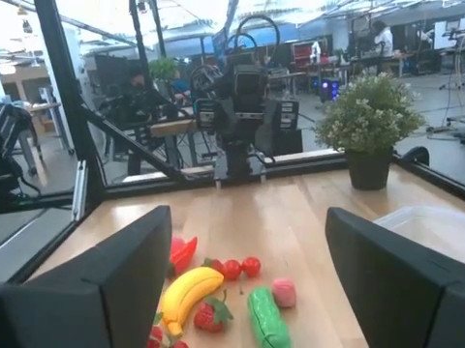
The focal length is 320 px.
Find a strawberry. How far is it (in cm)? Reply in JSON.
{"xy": [211, 317], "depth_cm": 32.8}
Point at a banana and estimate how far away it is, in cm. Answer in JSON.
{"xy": [201, 280], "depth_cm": 38.2}
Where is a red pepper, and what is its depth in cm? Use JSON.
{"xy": [181, 256], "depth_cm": 45.3}
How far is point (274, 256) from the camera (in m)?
0.455
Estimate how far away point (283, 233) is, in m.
0.515
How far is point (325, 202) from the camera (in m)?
0.599
